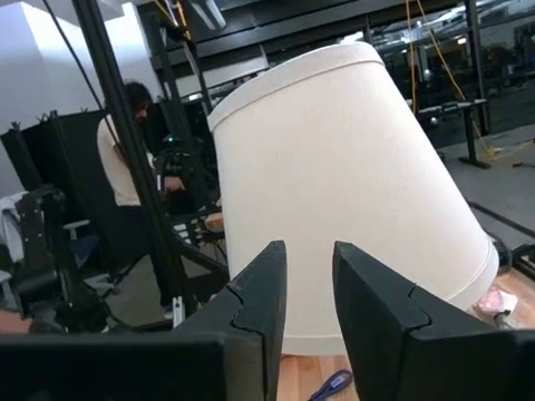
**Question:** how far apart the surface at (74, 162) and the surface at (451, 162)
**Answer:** 4.60 metres

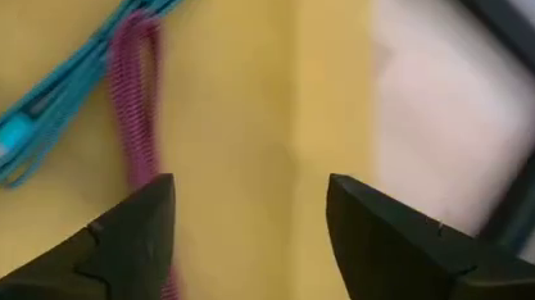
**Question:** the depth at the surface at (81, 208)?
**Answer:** 0.21 metres

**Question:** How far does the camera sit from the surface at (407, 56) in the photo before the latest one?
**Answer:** 4.57 metres

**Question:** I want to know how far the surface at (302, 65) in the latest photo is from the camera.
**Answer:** 0.25 metres

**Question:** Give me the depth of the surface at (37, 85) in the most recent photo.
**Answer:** 0.19 metres

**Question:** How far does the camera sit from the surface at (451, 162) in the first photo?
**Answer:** 4.91 metres

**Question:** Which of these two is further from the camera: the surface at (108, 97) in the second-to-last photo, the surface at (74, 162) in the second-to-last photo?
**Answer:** the surface at (74, 162) in the second-to-last photo

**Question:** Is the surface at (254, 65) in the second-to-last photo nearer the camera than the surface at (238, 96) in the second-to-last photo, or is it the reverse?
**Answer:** the surface at (238, 96) in the second-to-last photo

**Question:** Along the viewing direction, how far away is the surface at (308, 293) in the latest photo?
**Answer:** 0.25 metres

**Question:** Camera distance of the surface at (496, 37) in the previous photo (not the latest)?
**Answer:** 4.38 metres

